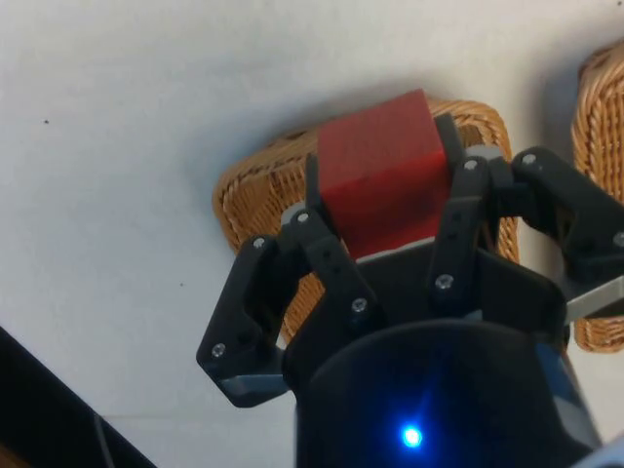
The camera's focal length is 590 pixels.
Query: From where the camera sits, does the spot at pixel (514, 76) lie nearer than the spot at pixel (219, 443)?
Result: yep
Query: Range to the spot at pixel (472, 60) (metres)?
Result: 0.402 m
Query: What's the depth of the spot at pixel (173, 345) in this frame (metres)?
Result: 0.599 m
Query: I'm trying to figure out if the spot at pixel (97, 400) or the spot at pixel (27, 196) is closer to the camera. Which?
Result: the spot at pixel (27, 196)
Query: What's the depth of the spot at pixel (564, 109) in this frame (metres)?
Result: 0.432 m
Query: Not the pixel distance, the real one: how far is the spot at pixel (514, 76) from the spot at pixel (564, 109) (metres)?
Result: 0.051 m
